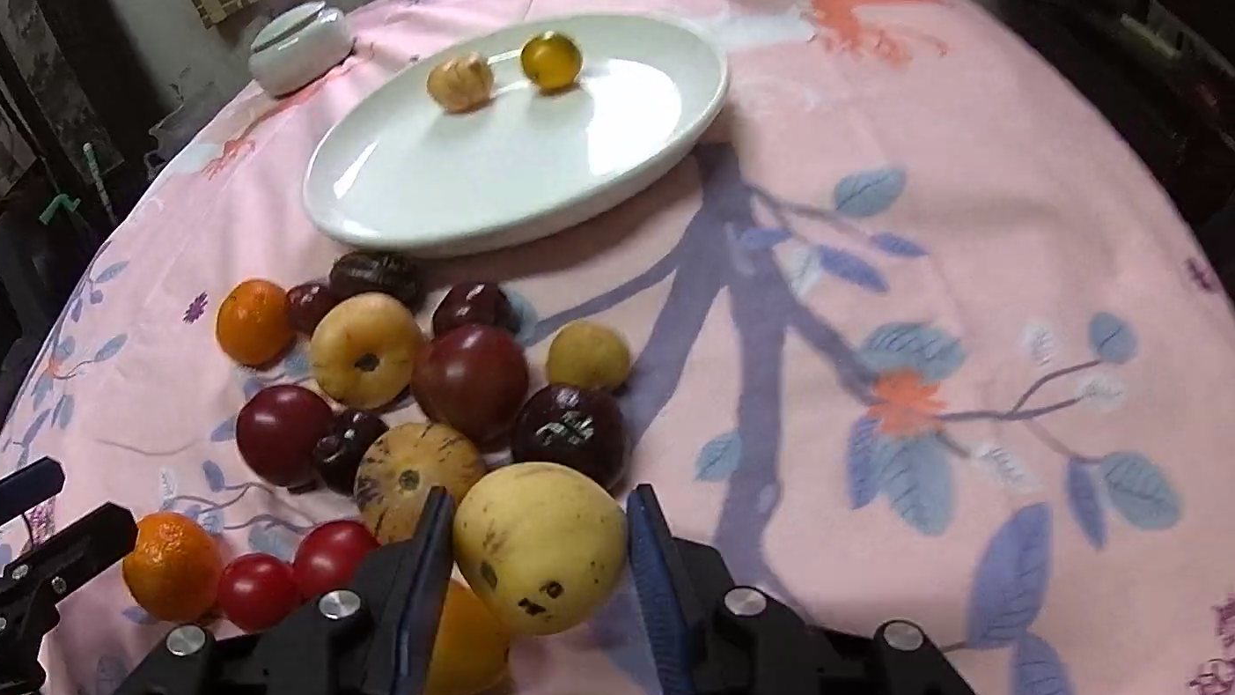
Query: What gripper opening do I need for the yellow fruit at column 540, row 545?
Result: 3.5cm
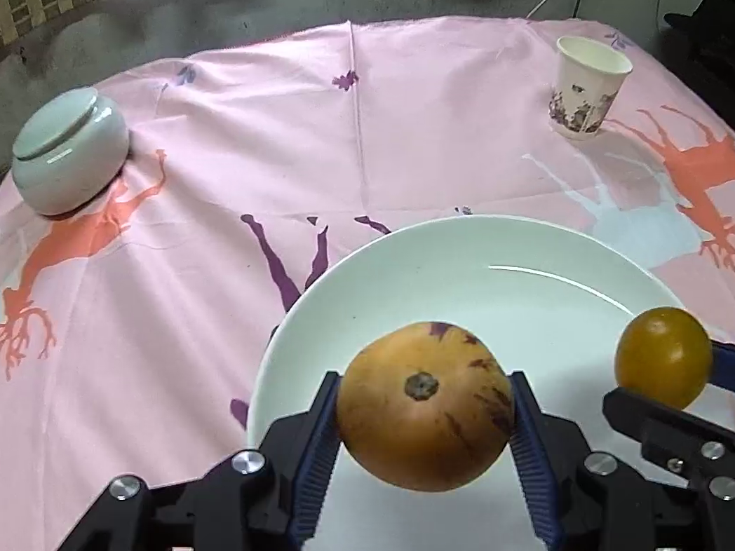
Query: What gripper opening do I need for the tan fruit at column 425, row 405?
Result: 4.6cm
